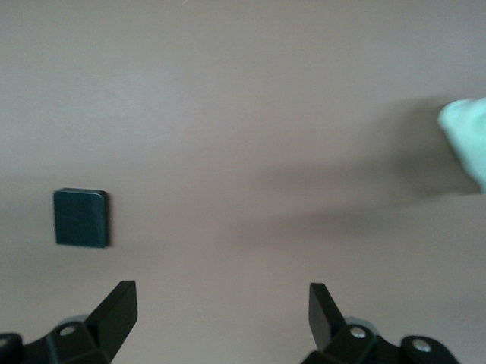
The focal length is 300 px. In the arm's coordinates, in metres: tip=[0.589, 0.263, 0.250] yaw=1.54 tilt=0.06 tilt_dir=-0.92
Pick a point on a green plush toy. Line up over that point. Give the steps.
Green plush toy: pixel (463, 117)
Where the gripper would land: (244, 197)
Error right in the image ~ 0.261 m
Error up in the image ~ 0.103 m
Image right, in the arm's axes = (cos(yaw), sin(yaw)) = (cos(1.54), sin(1.54)) = (0.031, 1.000)
Image up, in the arm's axes = (-sin(yaw), cos(yaw)) = (-1.000, 0.031)
Move = error right * image right + error up * image up = 0.261 * (0.031, 1.000) + 0.103 * (-1.000, 0.031) = (-0.095, 0.264) m
New position = tip + move = (0.589, 0.263) + (-0.095, 0.264) = (0.494, 0.527) m
Distance to move = sqrt((-0.095)**2 + 0.264**2) = 0.281 m
Lined up before moving (within 0.02 m)? 0.281 >= 0.02, so no
